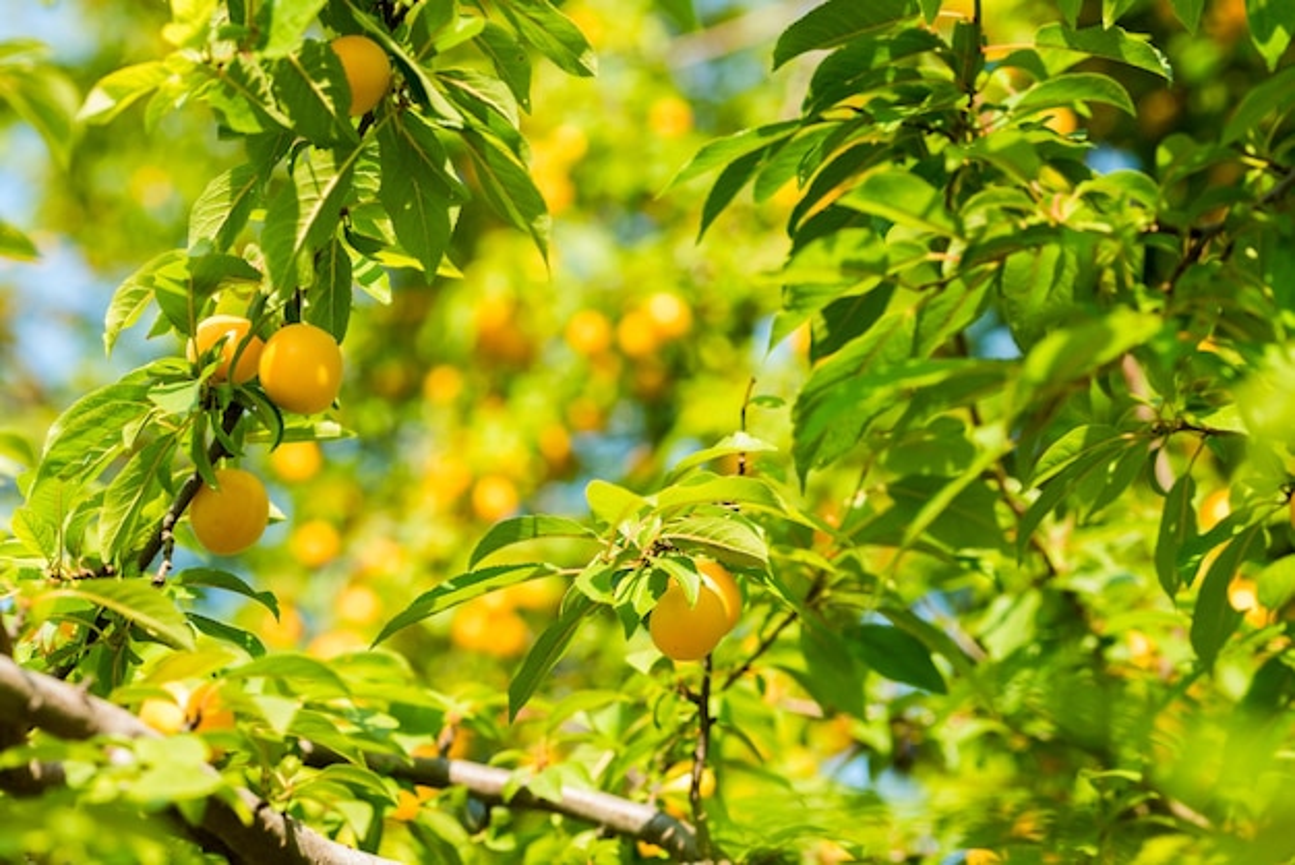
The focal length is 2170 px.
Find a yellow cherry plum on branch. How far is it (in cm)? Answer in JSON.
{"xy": [698, 617], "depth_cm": 66.0}
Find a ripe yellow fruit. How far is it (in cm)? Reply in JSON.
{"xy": [300, 369], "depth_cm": 65.5}
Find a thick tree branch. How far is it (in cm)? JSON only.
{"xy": [522, 797], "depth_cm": 80.0}
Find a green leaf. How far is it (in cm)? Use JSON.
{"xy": [462, 592], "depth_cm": 64.4}
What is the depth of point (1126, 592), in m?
0.95
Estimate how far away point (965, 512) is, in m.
0.79
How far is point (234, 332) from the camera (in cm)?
68.1
